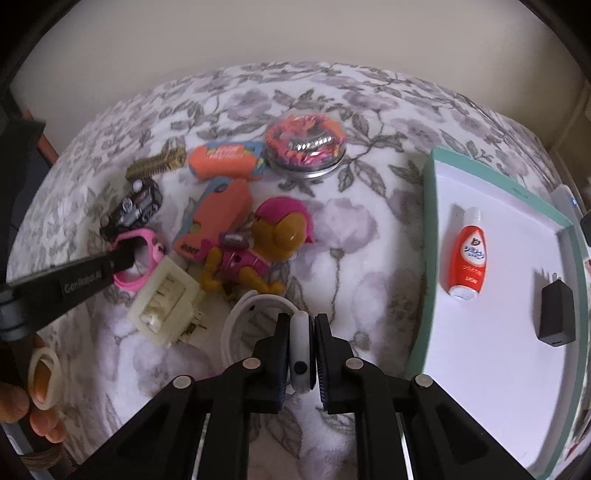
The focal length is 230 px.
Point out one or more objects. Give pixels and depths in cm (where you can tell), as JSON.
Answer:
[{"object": "white watch", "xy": [301, 347], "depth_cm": 9.3}, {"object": "round clear tin", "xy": [307, 142]}, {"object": "cream plastic block", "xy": [166, 303], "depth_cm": 12.2}, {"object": "black charger", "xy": [558, 318]}, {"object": "orange bottle", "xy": [467, 255], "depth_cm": 12.3}, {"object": "teal-rimmed white tray", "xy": [429, 236], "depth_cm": 13.8}]

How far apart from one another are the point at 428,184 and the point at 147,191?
0.235m

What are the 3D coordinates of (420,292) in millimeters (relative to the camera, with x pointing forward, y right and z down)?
(137, 82, 22)

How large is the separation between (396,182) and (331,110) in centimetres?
12.4

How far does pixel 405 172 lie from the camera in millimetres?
177

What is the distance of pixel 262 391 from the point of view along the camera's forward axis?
66 mm

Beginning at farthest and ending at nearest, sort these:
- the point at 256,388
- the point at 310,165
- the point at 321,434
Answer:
the point at 310,165 → the point at 321,434 → the point at 256,388

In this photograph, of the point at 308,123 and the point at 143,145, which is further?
the point at 143,145

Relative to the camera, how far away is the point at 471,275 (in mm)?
116

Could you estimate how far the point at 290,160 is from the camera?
6.48 inches

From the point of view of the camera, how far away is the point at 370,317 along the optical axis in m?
0.135

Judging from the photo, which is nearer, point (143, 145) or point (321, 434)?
point (321, 434)

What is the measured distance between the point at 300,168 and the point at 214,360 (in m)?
0.152

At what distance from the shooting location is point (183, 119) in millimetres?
245

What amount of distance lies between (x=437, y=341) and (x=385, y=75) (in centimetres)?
38.8

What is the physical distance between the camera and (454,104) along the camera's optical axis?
0.232 meters

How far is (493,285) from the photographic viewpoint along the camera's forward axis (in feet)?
0.423

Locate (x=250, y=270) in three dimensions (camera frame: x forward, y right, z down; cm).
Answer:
(12.8, -2.8, 0.6)
